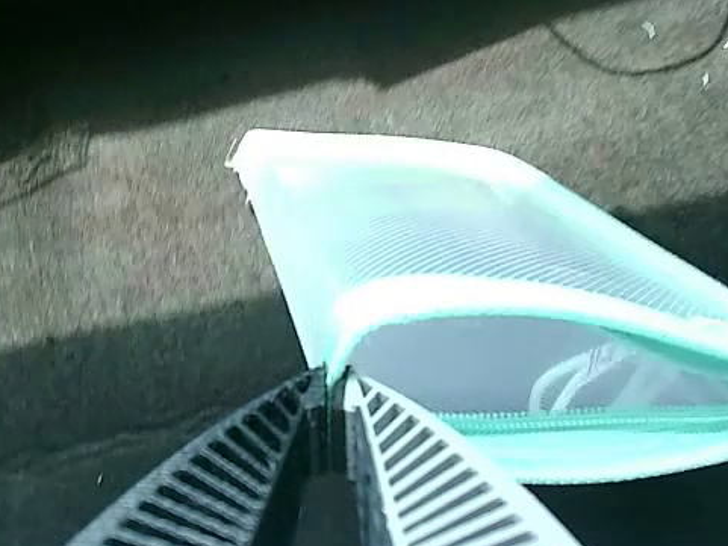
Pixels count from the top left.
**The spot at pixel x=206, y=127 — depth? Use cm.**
about 31.8 centimeters

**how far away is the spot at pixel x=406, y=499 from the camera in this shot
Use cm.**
about 9.6 centimeters

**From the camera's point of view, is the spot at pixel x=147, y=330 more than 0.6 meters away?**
no

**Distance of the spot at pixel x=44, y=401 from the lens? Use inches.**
about 12.1 inches

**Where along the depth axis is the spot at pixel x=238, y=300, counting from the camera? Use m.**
about 0.309 meters

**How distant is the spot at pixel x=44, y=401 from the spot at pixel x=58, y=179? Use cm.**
about 10.0 centimeters

